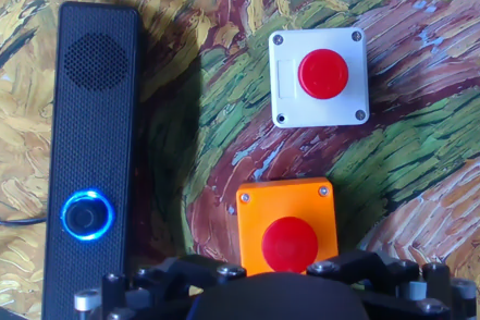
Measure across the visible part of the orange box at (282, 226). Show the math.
Actual size ~ 7.1 cm
Edges: (239, 230), (335, 222)
Size in the image = sqrt((335 - 239)**2 + (230 - 222)**2) = 96 px
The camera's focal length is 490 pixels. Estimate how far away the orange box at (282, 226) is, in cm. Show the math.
Depth = focal length * actual size / size in the image = 490 * 7.1 / 96 = 36.2 cm
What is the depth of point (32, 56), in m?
0.42
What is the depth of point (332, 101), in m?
0.36
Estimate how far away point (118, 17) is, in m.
0.37
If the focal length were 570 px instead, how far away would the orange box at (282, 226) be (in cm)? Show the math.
Depth = focal length * actual size / size in the image = 570 * 7.1 / 96 = 42.2 cm
